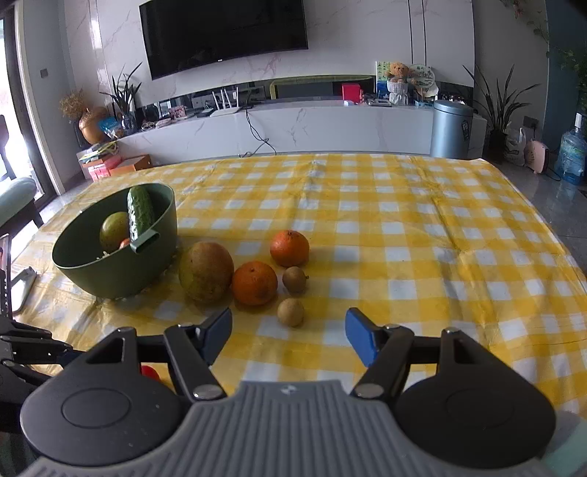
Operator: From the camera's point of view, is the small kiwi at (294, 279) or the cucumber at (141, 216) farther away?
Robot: cucumber
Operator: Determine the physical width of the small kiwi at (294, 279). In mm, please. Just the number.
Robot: 24
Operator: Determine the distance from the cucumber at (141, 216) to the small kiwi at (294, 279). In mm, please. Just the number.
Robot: 218
